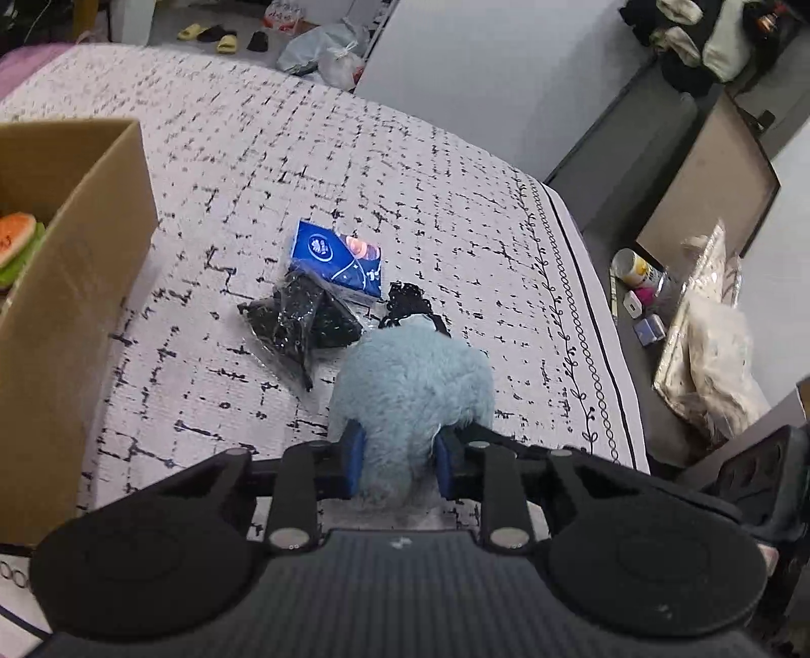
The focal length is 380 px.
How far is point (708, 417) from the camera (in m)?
0.43
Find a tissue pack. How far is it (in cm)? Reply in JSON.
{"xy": [336, 260], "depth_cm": 26.3}
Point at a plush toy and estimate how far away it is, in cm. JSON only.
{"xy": [412, 384], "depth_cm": 13.9}
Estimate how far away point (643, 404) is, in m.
0.42
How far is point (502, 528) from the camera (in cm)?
6.3
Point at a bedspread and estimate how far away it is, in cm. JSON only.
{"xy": [405, 168], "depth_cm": 41.7}
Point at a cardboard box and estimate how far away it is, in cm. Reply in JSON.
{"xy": [76, 314], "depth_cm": 11.7}
